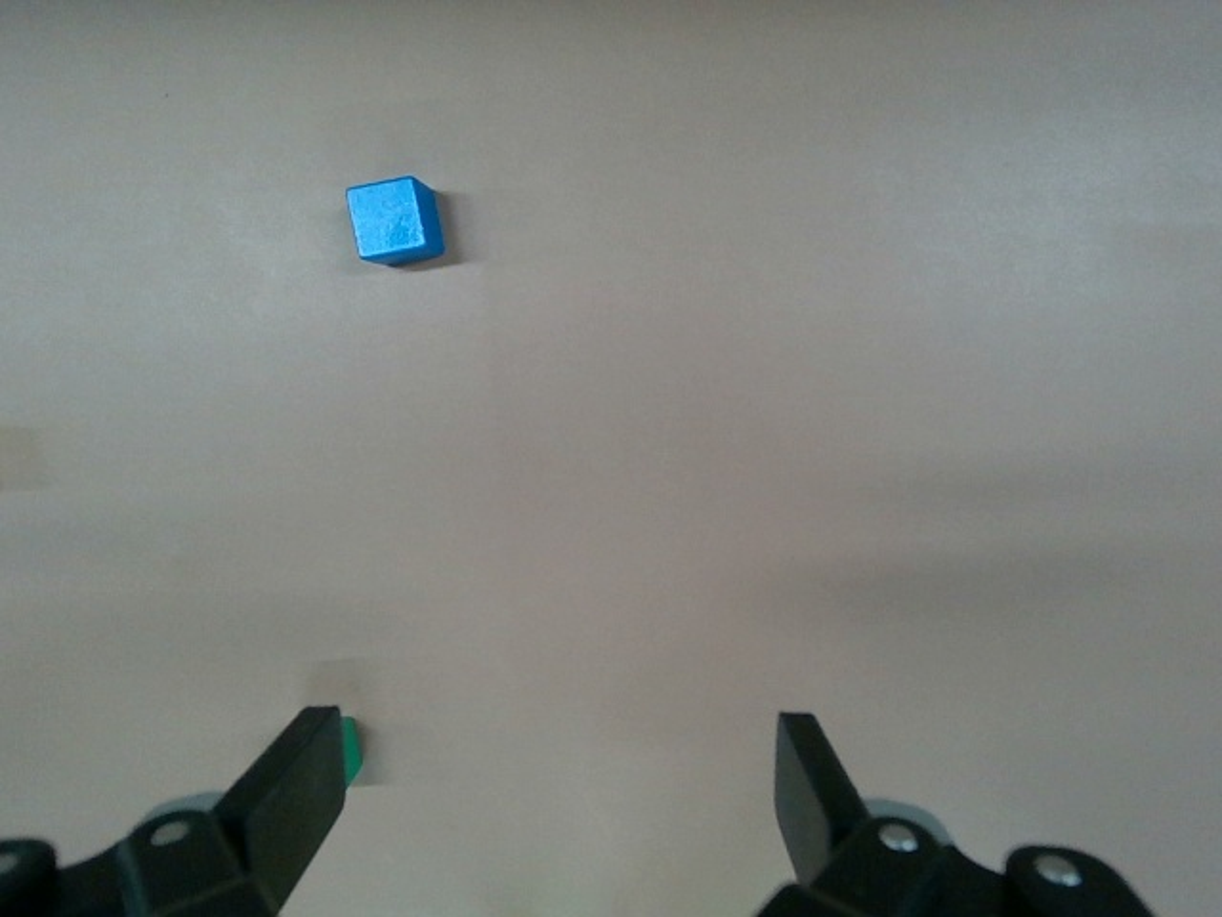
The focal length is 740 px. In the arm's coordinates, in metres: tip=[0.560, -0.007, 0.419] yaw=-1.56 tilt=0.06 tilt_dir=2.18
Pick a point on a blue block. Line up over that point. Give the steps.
Blue block: pixel (396, 224)
Going straight down, the gripper lands at: (623, 457)
Offset right in the picture: about -0.153 m
Offset up in the picture: about 0.171 m
Picture right, in the arm's axes = (cos(yaw), sin(yaw)) = (cos(-1.56), sin(-1.56)) = (0.011, -1.000)
Picture up, in the arm's axes = (-sin(yaw), cos(yaw)) = (1.000, 0.011)
Move = offset right * picture right + offset up * picture up = -0.153 * (0.011, -1.000) + 0.171 * (1.000, 0.011) = (0.169, 0.155) m
New position = tip + move = (0.560, -0.007) + (0.169, 0.155) = (0.729, 0.148) m
Length of the move = sqrt(0.169^2 + 0.155^2) = 0.229 m
Lined up already (within 0.02 m)? 0.229 >= 0.02, so no
